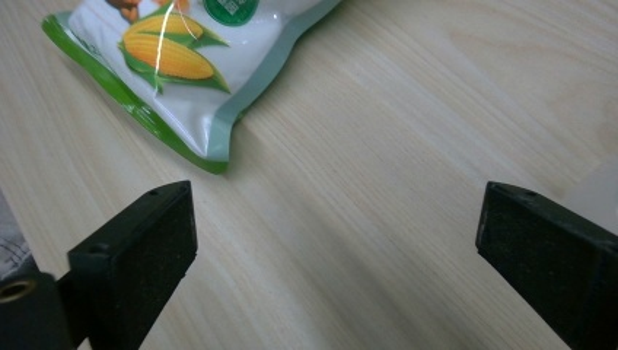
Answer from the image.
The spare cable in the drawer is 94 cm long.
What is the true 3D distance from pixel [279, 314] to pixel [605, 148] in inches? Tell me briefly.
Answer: 6.2 in or so.
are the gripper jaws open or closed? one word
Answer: open
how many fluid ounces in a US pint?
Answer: 16 fluid ounces
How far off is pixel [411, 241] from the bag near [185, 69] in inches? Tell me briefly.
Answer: Somewhere around 4.9 in.
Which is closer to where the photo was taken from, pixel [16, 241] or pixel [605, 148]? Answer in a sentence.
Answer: Pixel [605, 148] is closer.
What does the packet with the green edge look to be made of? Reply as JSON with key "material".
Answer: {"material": "plastic"}
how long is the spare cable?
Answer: 94 cm
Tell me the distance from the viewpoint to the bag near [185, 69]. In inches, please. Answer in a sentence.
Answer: I'd estimate 5.5 in.
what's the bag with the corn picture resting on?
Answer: a light wood-grain surface
